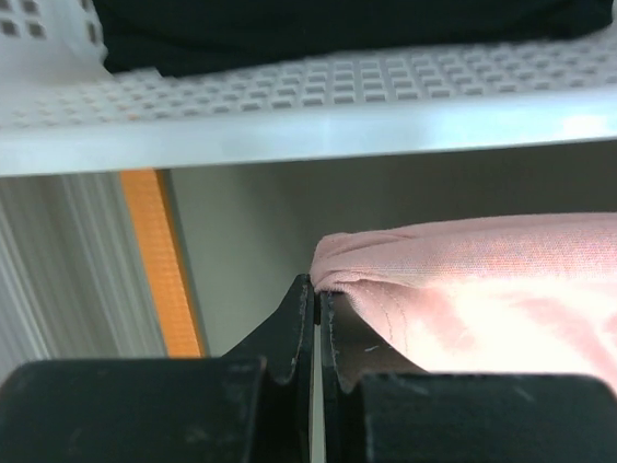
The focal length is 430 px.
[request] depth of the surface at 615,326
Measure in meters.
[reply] 0.166 m
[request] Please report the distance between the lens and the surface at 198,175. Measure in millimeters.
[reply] 243 mm
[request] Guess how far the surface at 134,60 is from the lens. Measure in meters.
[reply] 0.188 m
